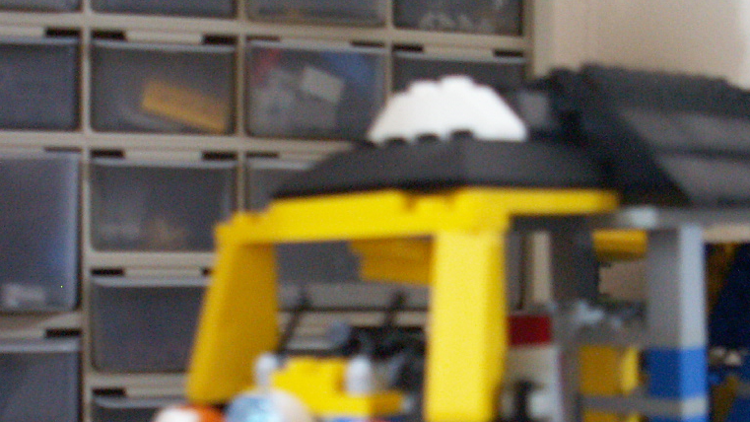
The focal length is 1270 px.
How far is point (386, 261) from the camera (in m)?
0.237
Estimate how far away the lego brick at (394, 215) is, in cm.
21.8
